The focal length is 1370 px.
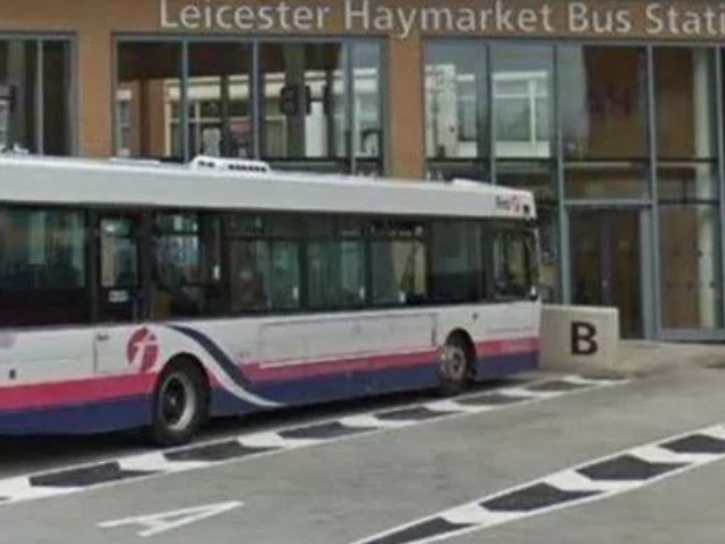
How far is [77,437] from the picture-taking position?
13.9 m

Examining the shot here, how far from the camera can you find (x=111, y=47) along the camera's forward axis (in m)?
23.6

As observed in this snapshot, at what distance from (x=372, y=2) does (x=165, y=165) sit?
11.6 metres

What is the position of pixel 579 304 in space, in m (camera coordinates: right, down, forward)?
(4.00, 0.61, 26.00)

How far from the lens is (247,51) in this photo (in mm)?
24409

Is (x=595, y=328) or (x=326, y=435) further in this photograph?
(x=595, y=328)

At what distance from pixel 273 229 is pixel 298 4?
10.4 m

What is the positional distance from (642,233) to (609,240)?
0.63 meters

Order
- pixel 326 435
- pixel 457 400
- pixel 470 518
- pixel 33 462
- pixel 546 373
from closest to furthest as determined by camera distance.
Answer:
pixel 470 518 → pixel 33 462 → pixel 326 435 → pixel 457 400 → pixel 546 373

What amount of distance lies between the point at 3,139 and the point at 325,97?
582 centimetres

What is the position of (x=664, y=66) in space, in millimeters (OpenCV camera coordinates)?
(5650, -3884, 26447)

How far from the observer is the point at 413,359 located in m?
17.2

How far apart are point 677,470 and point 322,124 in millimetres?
13294

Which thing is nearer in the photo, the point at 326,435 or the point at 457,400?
the point at 326,435

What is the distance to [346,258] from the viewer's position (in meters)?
16.1

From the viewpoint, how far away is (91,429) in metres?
12.5

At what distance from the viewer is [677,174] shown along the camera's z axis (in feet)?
87.2

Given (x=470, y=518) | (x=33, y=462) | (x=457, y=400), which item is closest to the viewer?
(x=470, y=518)

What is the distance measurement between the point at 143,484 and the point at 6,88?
13.6 meters

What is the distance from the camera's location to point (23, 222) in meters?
11.9

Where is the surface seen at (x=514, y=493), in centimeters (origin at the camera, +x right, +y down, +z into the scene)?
(122, 180, 1131)

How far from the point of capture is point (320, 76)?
81.2ft

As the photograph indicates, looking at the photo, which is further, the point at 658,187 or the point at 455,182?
the point at 658,187
